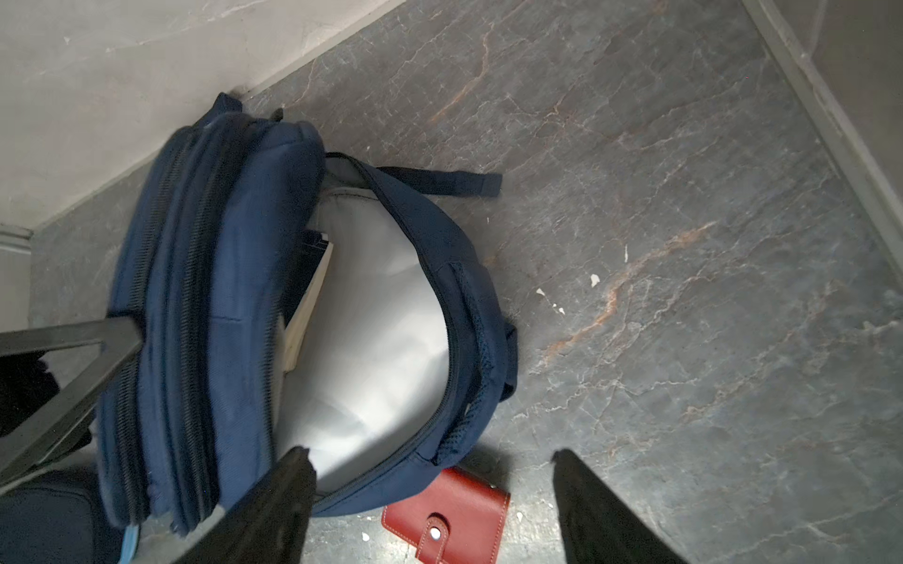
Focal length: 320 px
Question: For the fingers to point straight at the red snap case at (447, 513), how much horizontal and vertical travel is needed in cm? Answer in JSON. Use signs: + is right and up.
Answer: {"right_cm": 0.6, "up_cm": -19.8}

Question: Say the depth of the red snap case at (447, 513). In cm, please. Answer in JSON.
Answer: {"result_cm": 27.0}

